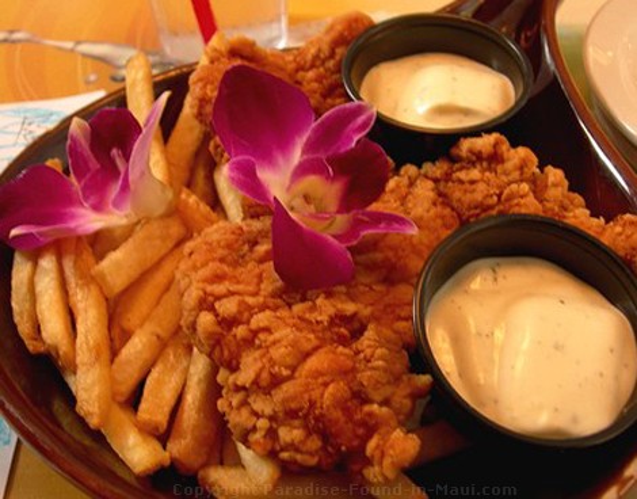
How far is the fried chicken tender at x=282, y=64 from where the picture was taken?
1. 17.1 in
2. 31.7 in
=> 1. 17.1 in
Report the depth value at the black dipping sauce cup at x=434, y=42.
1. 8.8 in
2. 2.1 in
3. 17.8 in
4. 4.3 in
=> 3. 17.8 in
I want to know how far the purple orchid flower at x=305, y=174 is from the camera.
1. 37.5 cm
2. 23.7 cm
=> 1. 37.5 cm
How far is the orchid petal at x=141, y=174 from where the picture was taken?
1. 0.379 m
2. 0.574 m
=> 1. 0.379 m
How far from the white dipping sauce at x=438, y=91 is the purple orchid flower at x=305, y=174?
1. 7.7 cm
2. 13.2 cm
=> 1. 7.7 cm
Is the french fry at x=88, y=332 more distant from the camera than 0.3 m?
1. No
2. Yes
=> 2. Yes
